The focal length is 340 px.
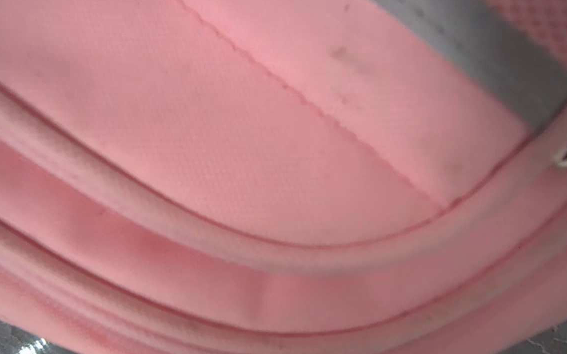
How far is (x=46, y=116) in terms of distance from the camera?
0.189 ft

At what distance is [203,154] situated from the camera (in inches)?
2.47

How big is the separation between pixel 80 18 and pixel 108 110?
0.054 ft

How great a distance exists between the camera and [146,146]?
0.061m

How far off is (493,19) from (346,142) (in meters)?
0.028

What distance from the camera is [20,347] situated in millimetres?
165

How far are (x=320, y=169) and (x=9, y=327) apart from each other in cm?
20.6

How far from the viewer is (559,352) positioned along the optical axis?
178 millimetres

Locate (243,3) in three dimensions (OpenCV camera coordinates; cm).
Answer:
(-0.8, -2.9, 6.2)

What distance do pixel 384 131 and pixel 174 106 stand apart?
0.039 metres

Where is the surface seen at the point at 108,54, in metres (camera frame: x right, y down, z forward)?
(-0.033, -0.022, 0.059)

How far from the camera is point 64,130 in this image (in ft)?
0.192

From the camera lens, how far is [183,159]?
0.062 metres

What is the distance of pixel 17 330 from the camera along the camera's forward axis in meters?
0.163

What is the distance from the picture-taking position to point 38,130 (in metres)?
0.057

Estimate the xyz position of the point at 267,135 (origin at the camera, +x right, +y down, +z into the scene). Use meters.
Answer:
(-0.004, -0.007, 0.064)
